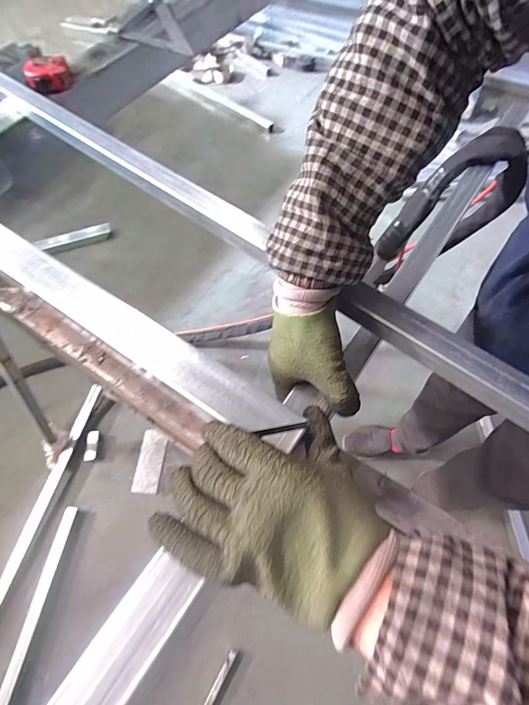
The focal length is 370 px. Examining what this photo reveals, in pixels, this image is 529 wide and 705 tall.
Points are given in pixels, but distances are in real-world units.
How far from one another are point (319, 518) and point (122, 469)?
1.080 m

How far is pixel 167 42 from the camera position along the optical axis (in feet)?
2.354

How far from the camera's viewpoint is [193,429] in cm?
43.2

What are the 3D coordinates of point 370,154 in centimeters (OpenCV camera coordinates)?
(7.9, -14.7, 27.3)

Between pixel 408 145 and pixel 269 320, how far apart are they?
91.2cm

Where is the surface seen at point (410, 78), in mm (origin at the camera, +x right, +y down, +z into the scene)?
(101, -189, 253)

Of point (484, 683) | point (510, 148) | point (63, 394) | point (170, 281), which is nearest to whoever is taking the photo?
point (484, 683)

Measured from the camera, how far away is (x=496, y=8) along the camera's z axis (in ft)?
0.706

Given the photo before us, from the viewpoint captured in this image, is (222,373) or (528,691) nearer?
(528,691)

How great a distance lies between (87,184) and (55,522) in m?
1.415

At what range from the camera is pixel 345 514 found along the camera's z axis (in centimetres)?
23.0

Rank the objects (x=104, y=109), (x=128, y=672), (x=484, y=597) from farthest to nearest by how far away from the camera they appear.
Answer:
(x=104, y=109) > (x=128, y=672) > (x=484, y=597)

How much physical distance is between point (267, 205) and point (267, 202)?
2.2cm

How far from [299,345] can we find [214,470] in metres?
0.135

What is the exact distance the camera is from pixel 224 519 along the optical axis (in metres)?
0.232

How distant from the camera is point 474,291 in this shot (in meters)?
1.367

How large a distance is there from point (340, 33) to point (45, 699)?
9.719 ft

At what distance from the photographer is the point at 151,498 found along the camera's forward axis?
3.670 ft

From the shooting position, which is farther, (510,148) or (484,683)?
(510,148)

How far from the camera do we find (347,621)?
0.686 feet

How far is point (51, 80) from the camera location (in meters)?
0.622

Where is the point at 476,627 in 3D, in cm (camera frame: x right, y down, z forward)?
(10.4, 13.5, 18.0)

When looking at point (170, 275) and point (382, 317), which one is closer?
point (382, 317)
